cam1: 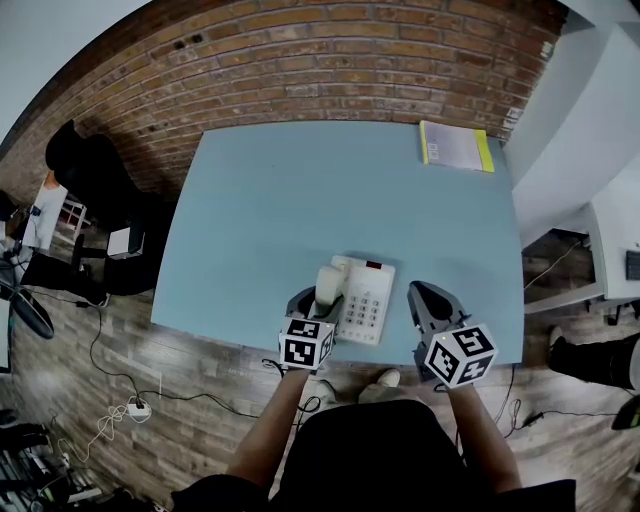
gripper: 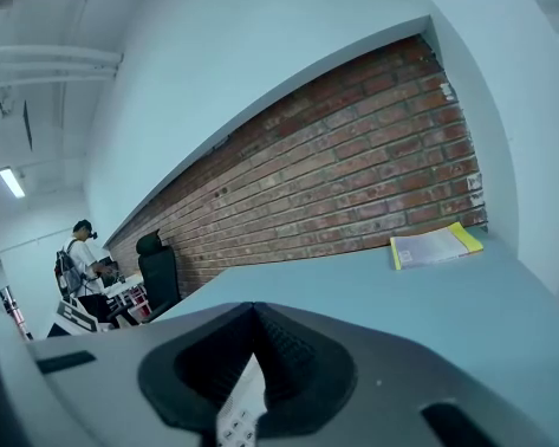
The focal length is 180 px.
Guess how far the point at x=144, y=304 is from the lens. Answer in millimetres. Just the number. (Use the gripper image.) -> 1577
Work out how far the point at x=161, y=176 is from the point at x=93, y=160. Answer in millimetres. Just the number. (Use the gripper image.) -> 2358
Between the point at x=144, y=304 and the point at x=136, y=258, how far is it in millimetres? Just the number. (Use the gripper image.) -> 774
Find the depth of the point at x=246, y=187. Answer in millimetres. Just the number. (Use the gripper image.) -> 850
